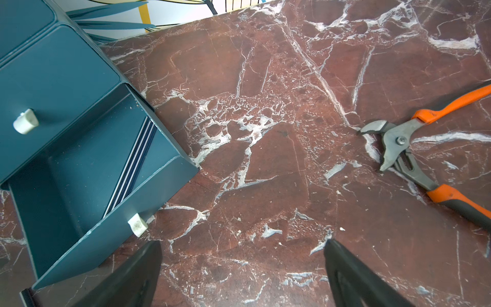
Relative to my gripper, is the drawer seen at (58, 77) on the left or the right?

The answer is left.

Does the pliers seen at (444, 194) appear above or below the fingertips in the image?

The pliers seen at (444, 194) appears above the fingertips in the image.

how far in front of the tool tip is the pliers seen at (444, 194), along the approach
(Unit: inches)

About 3.5 in.

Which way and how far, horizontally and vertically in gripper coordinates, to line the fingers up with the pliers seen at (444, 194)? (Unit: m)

Move the gripper 0.220 m to the right and 0.036 m down.

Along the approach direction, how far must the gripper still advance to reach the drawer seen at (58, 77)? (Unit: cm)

Still 12.9 cm.

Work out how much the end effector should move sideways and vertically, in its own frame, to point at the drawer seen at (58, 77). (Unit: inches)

To center the drawer seen at (58, 77) on the tool axis, the gripper moves 7.6 in to the left and 2.8 in up.

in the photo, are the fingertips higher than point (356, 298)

Yes.

